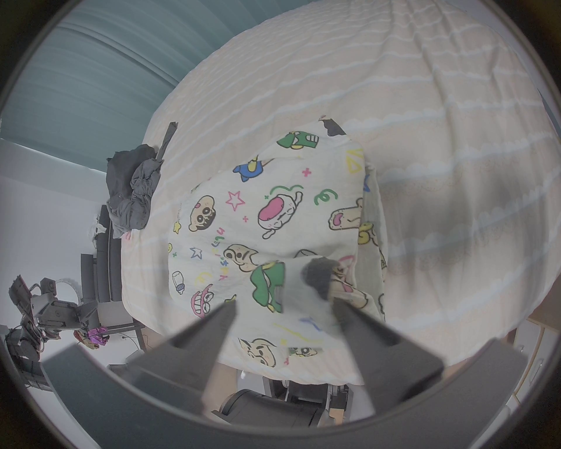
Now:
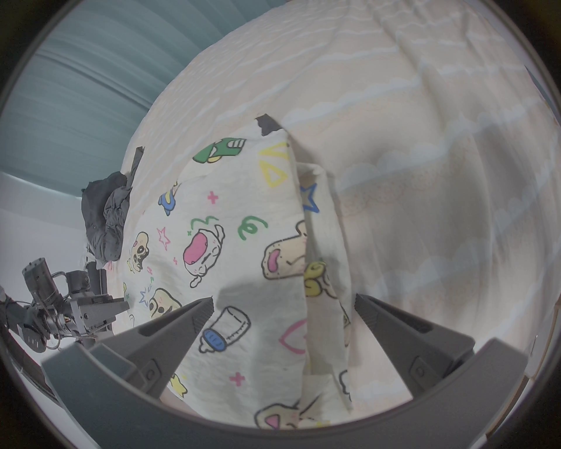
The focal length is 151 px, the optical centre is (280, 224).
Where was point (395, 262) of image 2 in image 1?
[412, 232]
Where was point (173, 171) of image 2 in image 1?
[226, 148]
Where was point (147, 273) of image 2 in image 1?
[214, 230]
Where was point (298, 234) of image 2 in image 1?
[356, 206]
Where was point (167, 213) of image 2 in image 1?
[244, 180]
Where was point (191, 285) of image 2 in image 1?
[264, 237]
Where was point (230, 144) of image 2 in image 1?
[308, 138]
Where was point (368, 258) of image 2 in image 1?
[395, 228]
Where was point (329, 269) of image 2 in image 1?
[375, 226]
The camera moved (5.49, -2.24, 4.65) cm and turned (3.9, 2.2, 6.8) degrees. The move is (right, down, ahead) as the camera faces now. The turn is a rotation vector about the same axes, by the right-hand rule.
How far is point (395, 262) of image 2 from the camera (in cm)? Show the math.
In image 1: (412, 232)
Lens distortion: too large to triangulate
Estimated depth ≈ 7.9 cm
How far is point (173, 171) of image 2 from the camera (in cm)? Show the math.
In image 1: (226, 148)
Lens distortion: too large to triangulate
Estimated depth ≈ 21.7 cm
